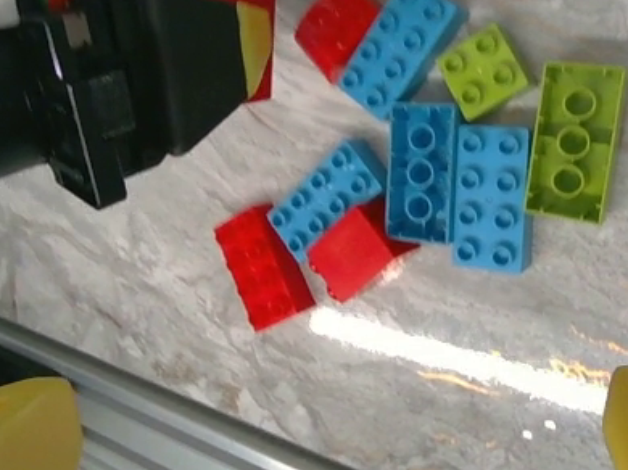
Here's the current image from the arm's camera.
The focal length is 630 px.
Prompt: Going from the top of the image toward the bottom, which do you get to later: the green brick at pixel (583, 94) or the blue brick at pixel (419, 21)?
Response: the green brick

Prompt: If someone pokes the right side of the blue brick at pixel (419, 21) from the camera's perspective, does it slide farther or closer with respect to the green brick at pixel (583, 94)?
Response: farther

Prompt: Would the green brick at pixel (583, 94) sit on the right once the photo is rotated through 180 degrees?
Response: no

